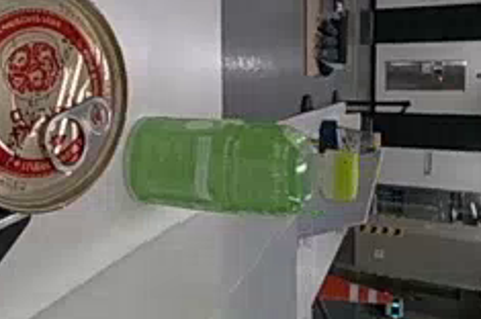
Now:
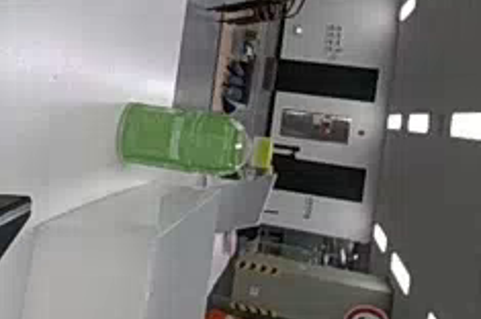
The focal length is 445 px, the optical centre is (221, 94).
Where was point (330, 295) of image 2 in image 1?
[464, 254]
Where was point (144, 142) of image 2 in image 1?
[159, 179]
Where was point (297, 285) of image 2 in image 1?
[425, 245]
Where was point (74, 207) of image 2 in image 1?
[55, 297]
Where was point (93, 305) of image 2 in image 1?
out of view
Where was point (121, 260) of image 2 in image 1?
out of view
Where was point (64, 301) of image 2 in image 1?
out of view
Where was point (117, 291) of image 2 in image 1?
out of view
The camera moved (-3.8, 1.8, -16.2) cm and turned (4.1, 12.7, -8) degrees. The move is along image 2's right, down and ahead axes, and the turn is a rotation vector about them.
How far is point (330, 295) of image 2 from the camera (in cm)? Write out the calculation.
Same point in image 1: (464, 254)
Lens distortion: small
With the camera's turn undone = (464, 254) rotated by (-4.1, -12.7, 8) degrees = (329, 300)
Shift in y = 300 - 295 = 5 px, too small to triangulate
Depth ~ 775.8 cm
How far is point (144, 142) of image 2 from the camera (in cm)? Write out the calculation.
Same point in image 1: (159, 179)
Lens distortion: small
With the camera's turn undone = (159, 179) rotated by (-4.1, -12.7, 8) degrees = (37, 201)
Shift in x = 37 - 144 = -107 px
Pixels from centre = 37 - 221 = -184 px
Depth = (focal length * move right - pixels from centre * move ahead) / shift = (445 * (-3.8) - (-184) * (-16.2)) / (-107) = (-1691 - 2980.8) / (-107) = -4671.8 / (-107) = 43.7 cm
